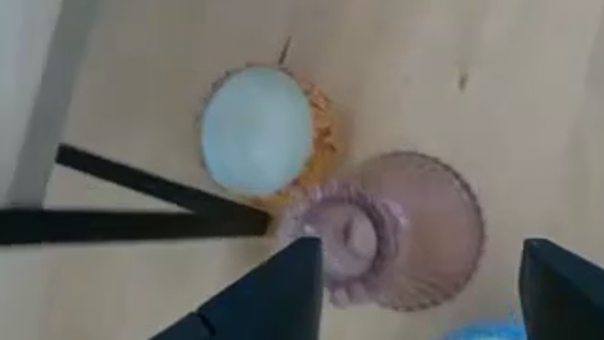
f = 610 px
<question>Work out how far point (405, 185) is from the camera's viewpoint. Measure in centimetres.</question>
<answer>26cm</answer>
<question>Work out how far point (565, 339) is from the camera's viewpoint. Measure in centimetres.</question>
<answer>8cm</answer>
<question>Work out how far point (260, 40) is from the camera's viewpoint. Measure in centimetres.</question>
<answer>29cm</answer>
<question>Work out how far point (140, 322) is from the camera's viewpoint. Measure in centimetres.</question>
<answer>31cm</answer>
<question>Work out how far point (46, 307) is from the camera's viewpoint. Measure in centimetres.</question>
<answer>34cm</answer>
